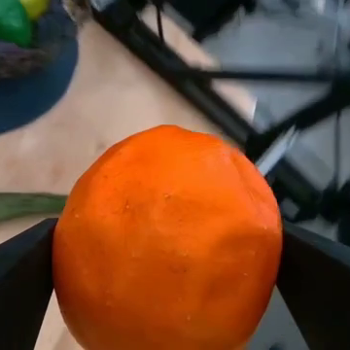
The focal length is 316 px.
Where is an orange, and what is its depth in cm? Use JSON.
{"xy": [168, 238], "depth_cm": 7.4}
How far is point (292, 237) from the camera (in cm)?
8.8
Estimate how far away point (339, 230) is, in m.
0.688
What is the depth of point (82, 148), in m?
0.441
